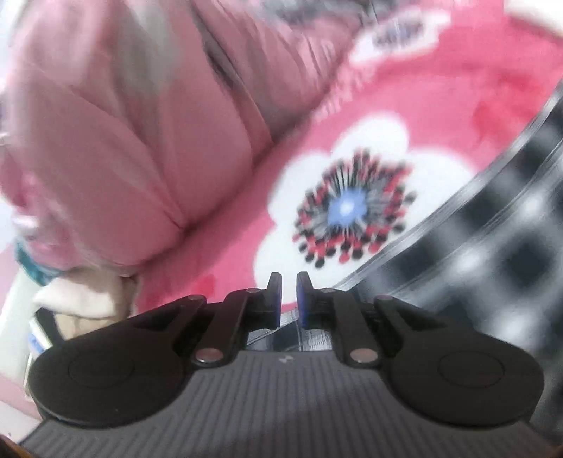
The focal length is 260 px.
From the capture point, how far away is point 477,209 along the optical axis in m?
0.164

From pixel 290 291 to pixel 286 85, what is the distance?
28.3 centimetres

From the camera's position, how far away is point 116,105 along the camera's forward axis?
20.7cm

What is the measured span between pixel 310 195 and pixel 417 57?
0.314 m

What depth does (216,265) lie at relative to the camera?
393 millimetres

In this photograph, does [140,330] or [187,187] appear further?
[187,187]

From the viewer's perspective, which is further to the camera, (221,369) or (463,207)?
(463,207)

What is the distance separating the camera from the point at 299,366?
5.5 cm

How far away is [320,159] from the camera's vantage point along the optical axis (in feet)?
1.165

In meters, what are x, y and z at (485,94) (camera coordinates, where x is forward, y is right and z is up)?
(0.208, 0.227, 0.152)

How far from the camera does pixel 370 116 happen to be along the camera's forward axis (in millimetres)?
334

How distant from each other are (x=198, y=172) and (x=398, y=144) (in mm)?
241

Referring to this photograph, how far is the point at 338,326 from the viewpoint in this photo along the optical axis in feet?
0.238

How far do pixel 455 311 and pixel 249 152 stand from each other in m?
0.305

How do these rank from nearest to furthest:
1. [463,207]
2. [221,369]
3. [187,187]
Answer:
[221,369] → [463,207] → [187,187]

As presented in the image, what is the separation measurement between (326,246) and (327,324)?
17.5 centimetres

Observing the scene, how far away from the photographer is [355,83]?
417 mm

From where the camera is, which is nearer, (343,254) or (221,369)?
(221,369)

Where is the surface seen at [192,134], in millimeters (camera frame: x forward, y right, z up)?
(275, -109, 107)

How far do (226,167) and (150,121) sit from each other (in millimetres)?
119

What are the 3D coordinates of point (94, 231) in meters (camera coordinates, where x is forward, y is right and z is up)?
(0.257, -0.235, -0.006)

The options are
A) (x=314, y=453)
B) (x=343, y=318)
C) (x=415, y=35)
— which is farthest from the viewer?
(x=415, y=35)

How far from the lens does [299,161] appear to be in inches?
15.18
